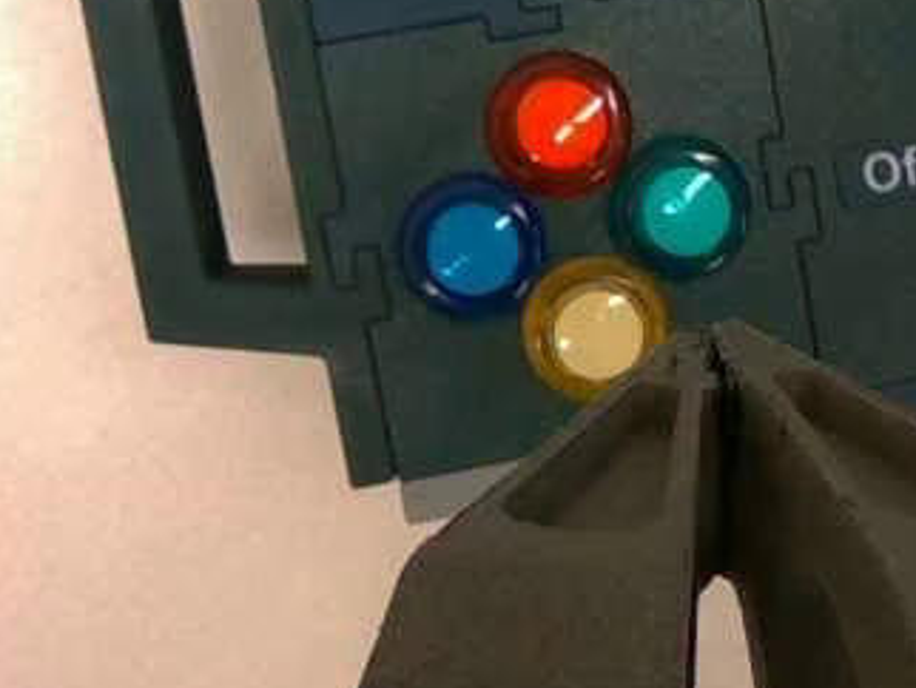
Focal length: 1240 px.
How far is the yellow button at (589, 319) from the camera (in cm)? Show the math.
True size: about 3.3 cm
Opposite edges: (531, 365), (647, 274)
Apparent size = sqrt((647 - 531)^2 + (365 - 274)^2) = 147 px
Distance = focal length * true size / apparent size = 1240 * 3.3 / 147 = 27.8 cm
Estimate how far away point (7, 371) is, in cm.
35.5
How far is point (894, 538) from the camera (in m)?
0.085
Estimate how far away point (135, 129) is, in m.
0.272
